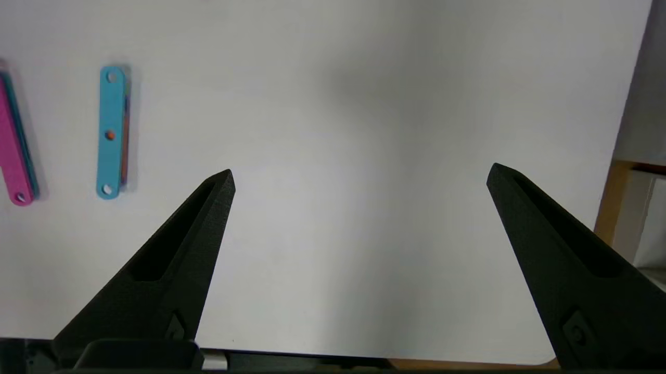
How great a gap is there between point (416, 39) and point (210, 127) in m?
0.198

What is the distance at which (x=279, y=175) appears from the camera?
1.043ft

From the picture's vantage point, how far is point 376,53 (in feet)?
0.966

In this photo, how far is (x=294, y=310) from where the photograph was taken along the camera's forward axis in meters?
0.350

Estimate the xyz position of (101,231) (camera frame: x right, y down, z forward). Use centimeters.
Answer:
(-23.2, 3.9, 33.2)

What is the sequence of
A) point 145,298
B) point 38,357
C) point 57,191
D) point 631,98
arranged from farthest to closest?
point 38,357 → point 631,98 → point 57,191 → point 145,298

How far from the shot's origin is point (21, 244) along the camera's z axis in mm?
335

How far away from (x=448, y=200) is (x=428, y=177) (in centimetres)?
3.0

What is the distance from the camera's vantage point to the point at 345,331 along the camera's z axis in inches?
13.94

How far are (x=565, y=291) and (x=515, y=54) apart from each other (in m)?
0.271

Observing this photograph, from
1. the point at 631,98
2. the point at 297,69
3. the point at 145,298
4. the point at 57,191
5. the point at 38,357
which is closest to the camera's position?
the point at 145,298

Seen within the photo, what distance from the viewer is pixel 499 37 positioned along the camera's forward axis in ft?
0.955

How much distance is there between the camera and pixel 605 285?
0.255ft

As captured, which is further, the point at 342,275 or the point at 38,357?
the point at 38,357

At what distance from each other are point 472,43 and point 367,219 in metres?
0.183

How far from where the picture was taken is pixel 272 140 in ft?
1.020

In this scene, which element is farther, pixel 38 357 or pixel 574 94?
pixel 38 357

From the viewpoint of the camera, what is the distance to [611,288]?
3.03 inches

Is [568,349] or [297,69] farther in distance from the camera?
[297,69]

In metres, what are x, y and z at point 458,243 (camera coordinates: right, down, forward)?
(0.120, 0.051, 0.332)

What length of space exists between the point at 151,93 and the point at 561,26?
36.3cm

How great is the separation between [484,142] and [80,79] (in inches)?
14.48

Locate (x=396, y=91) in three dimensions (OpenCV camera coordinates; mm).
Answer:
(54, -90, 301)
